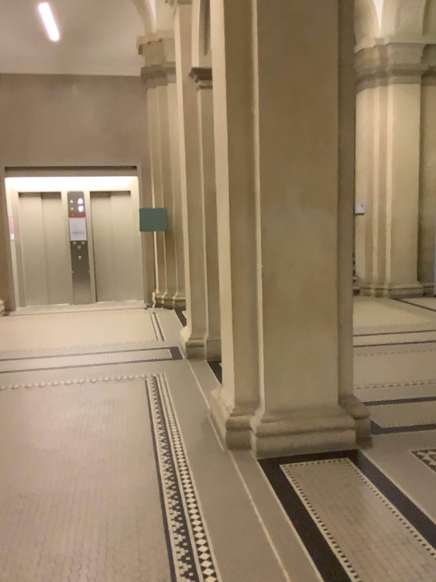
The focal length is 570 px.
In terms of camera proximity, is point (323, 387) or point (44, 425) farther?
point (44, 425)

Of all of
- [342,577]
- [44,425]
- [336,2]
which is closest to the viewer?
[342,577]

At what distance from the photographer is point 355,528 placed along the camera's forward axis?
2.94 m

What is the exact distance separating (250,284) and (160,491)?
145 cm

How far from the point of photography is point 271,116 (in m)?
3.70

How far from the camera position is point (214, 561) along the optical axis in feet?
8.88

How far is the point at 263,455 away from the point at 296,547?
1.05 m

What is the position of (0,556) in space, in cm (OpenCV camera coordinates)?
(-106, 129, 281)

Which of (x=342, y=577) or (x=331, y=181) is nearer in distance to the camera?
(x=342, y=577)

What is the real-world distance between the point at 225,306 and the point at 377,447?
1.44m

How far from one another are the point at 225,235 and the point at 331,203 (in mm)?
763

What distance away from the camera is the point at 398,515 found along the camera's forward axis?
120 inches

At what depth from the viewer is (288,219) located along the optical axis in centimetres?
380

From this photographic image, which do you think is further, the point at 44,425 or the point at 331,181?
the point at 44,425

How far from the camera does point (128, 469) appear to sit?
3.73m

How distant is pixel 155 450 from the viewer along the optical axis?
4.01 meters

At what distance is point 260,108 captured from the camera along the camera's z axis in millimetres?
3699

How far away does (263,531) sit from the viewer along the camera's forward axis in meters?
2.95

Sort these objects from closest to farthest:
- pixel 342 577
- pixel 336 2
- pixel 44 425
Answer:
1. pixel 342 577
2. pixel 336 2
3. pixel 44 425

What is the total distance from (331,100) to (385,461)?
7.85 ft

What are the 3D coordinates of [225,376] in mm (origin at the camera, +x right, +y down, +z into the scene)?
(57, 627, 4170)

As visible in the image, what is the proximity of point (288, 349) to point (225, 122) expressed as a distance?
5.33 feet

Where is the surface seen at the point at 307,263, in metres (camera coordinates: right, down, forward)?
(0.61, -0.19, 3.86)
